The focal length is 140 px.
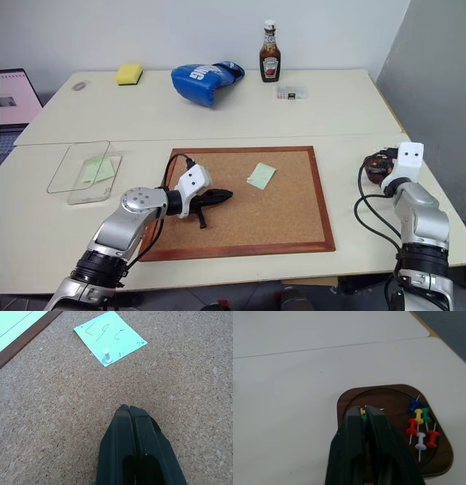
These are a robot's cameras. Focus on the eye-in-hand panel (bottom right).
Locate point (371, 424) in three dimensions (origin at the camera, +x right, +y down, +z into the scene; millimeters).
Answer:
(12, 14, 73)

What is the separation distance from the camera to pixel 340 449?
6.0 cm

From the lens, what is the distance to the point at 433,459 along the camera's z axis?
0.135 metres

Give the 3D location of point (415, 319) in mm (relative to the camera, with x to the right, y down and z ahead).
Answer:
(146, -169, 303)

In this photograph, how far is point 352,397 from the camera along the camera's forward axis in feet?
0.563

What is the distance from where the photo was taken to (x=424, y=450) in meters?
0.141

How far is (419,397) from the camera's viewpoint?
0.184 meters

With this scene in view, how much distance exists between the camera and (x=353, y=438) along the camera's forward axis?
0.203 feet

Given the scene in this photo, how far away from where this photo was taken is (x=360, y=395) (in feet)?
0.586

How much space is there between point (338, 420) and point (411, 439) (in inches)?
3.21

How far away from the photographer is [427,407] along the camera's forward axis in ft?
0.574

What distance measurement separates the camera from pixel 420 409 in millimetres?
174

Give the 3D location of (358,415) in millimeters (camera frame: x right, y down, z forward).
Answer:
(6, 9, 76)
